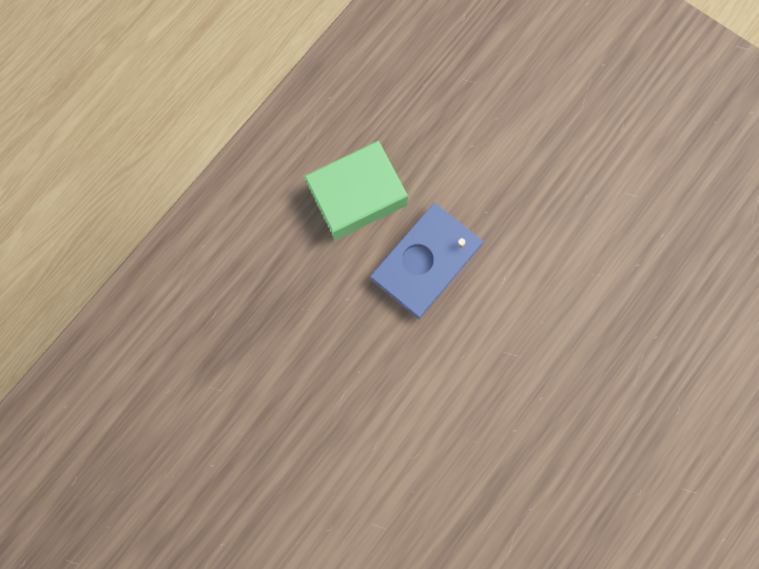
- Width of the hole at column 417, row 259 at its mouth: 27 mm
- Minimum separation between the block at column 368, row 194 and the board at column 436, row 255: 18 mm
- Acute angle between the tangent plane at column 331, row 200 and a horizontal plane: 0 deg
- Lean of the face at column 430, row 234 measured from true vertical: 90 deg
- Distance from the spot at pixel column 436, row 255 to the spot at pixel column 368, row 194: 77 mm
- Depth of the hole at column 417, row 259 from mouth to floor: 8 mm
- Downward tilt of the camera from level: 79 deg
